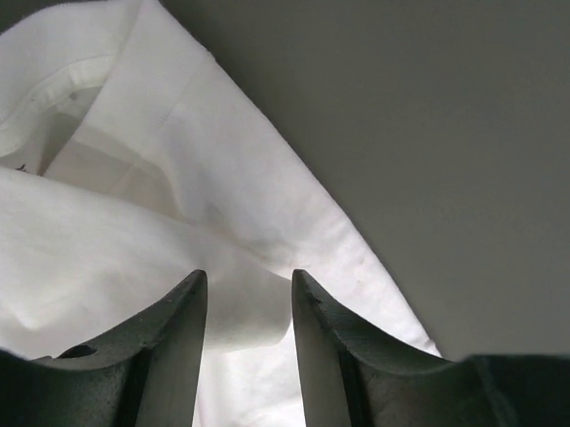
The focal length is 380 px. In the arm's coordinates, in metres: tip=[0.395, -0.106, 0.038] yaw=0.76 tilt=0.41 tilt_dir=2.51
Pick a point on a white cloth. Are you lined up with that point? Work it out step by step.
White cloth: pixel (171, 179)
Going straight down, the gripper lands at: (250, 267)
Gap right in the picture ≈ -0.031 m
Gap up in the picture ≈ 0.034 m
Picture right, in the arm's axes = (cos(yaw), sin(yaw)) = (cos(0.76), sin(0.76)) = (0.725, 0.689)
Picture up, in the arm's axes = (-sin(yaw), cos(yaw)) = (-0.689, 0.725)
Move = gap right * picture right + gap up * picture up = -0.031 * (0.725, 0.689) + 0.034 * (-0.689, 0.725) = (-0.046, 0.003) m
Goal = tip + move = (0.395, -0.106) + (-0.046, 0.003) = (0.349, -0.103) m
Distance to move = sqrt((-0.046)^2 + 0.003^2) = 0.046 m
Lined up (within 0.02 m)? 0.046 >= 0.02, so no
